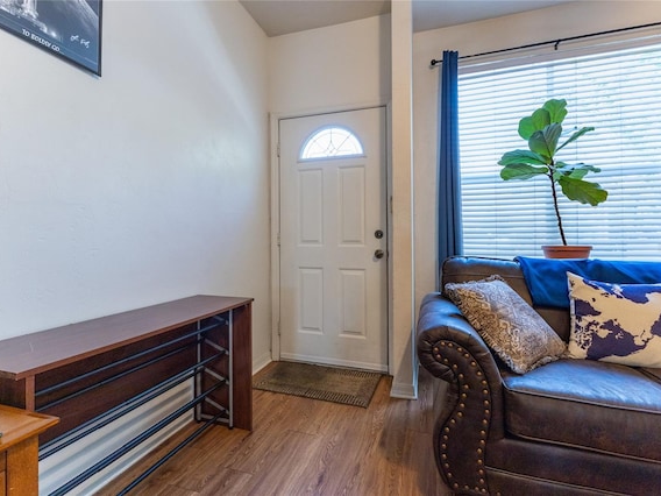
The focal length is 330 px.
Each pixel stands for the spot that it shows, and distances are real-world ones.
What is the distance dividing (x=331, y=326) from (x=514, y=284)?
1.41 meters

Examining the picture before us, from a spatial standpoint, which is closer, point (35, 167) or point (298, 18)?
point (35, 167)

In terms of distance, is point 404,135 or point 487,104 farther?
point 487,104

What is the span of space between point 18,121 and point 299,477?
1753 mm

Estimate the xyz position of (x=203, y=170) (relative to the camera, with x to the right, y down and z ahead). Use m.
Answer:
(-0.79, -0.48, 2.03)

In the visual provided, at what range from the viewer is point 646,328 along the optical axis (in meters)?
1.47

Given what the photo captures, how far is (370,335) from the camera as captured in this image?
2.61 meters

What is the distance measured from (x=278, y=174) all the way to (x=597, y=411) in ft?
8.05

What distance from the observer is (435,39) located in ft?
8.70

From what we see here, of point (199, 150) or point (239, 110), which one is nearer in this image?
point (199, 150)

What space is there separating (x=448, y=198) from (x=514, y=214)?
1.70 ft

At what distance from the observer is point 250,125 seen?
100 inches

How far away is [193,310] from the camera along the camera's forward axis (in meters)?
1.56

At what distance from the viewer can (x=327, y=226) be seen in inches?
106

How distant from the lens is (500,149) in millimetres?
2546

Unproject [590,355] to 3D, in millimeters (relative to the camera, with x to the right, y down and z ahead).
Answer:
(1183, 490, 1518)

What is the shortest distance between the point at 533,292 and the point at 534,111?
1.39 metres

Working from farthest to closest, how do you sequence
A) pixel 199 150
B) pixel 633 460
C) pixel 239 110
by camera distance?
pixel 239 110, pixel 199 150, pixel 633 460

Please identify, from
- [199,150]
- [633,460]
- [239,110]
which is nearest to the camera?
[633,460]

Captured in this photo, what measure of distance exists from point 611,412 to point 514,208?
5.53 ft

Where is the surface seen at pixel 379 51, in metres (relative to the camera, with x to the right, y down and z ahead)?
(0.38, -1.50, 2.54)

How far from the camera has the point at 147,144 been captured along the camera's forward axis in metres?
1.65

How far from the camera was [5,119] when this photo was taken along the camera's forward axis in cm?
111
